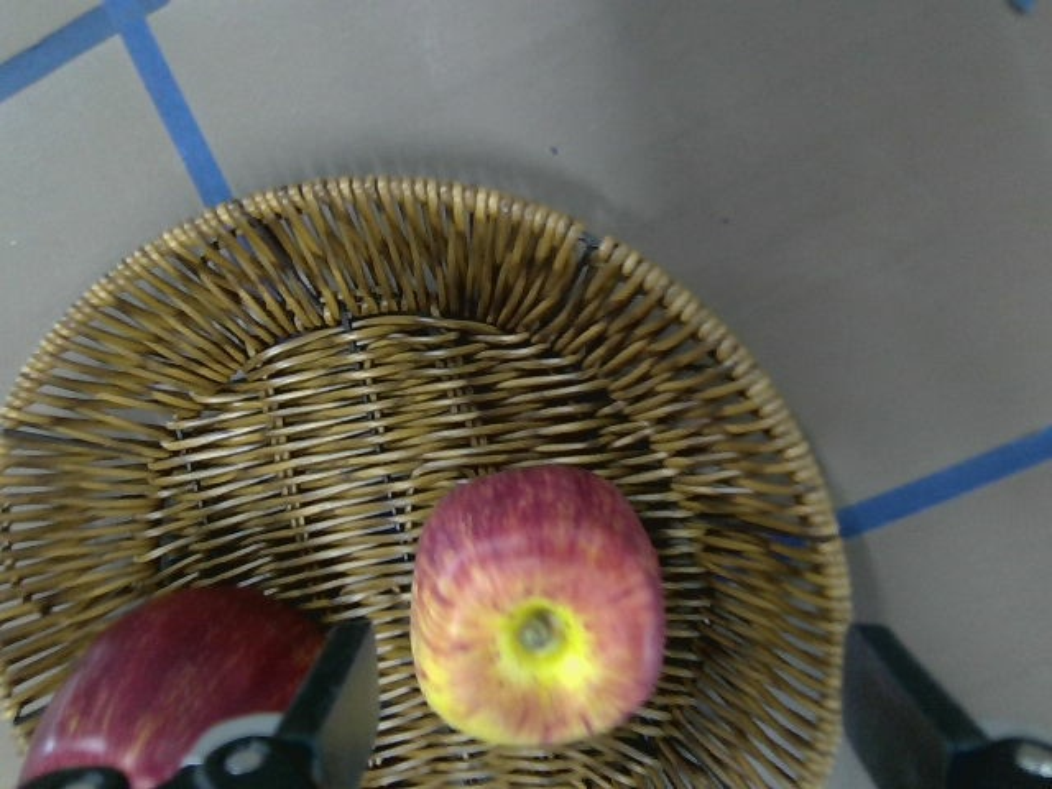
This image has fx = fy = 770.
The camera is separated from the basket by 253 mm.
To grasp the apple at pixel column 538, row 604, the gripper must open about 67 mm.
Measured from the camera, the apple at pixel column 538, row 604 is 193 mm away.
